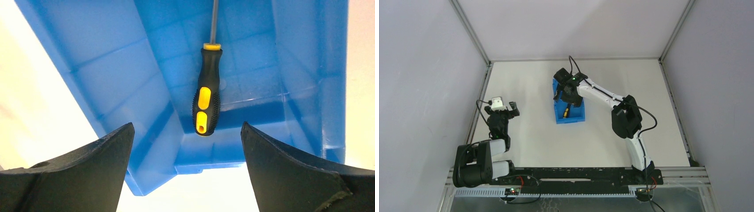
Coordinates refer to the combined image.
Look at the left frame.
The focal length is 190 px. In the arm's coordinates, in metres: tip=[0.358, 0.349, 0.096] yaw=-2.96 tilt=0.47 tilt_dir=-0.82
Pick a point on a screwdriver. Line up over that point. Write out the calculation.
Screwdriver: pixel (206, 99)
Going straight down, the gripper lands at: (201, 96)
Offset right in the image ≈ 0.005 m
Offset up in the image ≈ -0.002 m
Image right, in the arm's axes = (cos(yaw), sin(yaw)) = (cos(-2.96), sin(-2.96)) = (-0.984, -0.181)
Image up, in the arm's axes = (-sin(yaw), cos(yaw)) = (0.181, -0.984)
Move = offset right * image right + offset up * image up = 0.005 * (-0.984, -0.181) + (-0.002) * (0.181, -0.984) = (-0.005, 0.001) m
Target = tip + move = (0.358, 0.349) + (-0.005, 0.001) = (0.353, 0.350) m
Distance to move = sqrt((-0.005)^2 + 0.001^2) = 0.005 m
Lined up to begin with (within 0.02 m)? 0.005 < 0.02, so yes
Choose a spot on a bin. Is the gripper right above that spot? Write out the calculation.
Bin: pixel (110, 66)
Going straight down, the gripper lands at: (201, 96)
Offset right in the image ≈ -0.064 m
Offset up in the image ≈ 0.042 m
Image right, in the arm's axes = (cos(yaw), sin(yaw)) = (cos(-2.96), sin(-2.96)) = (-0.984, -0.181)
Image up, in the arm's axes = (-sin(yaw), cos(yaw)) = (0.181, -0.984)
Move = offset right * image right + offset up * image up = -0.064 * (-0.984, -0.181) + 0.042 * (0.181, -0.984) = (0.071, -0.030) m
Target = tip + move = (0.358, 0.349) + (0.071, -0.030) = (0.429, 0.319) m
Distance to move = sqrt(0.071^2 + (-0.030)^2) = 0.077 m
Lined up (within 0.02 m)? 0.077 >= 0.02, so no
